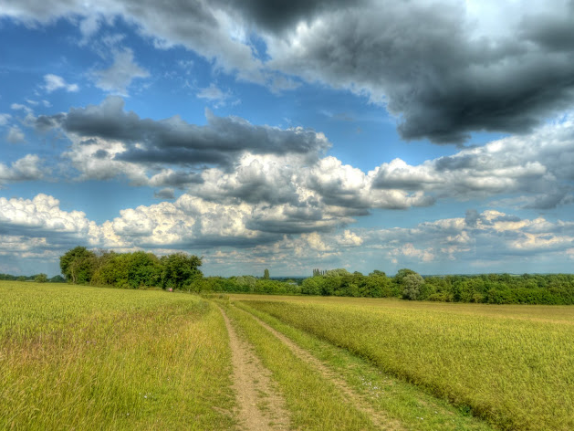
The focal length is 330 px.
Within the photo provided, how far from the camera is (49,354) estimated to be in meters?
9.42

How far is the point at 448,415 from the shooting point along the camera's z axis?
933 centimetres

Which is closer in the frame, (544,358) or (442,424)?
(442,424)

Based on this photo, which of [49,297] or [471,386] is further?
[49,297]

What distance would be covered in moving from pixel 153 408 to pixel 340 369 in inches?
334

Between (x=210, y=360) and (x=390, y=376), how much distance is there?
7451 millimetres

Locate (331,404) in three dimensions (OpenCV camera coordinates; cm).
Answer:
(125, 532, 916)

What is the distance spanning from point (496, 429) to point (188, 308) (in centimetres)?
2893

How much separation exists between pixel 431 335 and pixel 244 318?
62.4 ft

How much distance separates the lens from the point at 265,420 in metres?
8.30

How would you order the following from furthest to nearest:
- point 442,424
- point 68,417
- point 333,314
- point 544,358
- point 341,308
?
point 341,308 > point 333,314 > point 544,358 > point 442,424 > point 68,417

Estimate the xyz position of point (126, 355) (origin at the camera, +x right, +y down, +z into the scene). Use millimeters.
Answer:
(-5404, 4748, 11025)

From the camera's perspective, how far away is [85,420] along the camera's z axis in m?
6.60

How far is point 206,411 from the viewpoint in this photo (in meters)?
8.69

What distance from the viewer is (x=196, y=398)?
31.3 ft

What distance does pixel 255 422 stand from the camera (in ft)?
26.9

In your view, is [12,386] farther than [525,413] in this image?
No

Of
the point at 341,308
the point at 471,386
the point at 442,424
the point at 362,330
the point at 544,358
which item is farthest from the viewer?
the point at 341,308

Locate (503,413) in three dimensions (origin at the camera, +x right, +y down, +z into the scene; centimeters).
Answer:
(600, 551, 910)

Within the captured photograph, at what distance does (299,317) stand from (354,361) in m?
15.9

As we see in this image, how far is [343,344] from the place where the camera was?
62.8 feet

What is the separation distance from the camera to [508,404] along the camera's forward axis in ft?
30.8

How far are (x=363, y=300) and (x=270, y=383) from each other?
70326mm
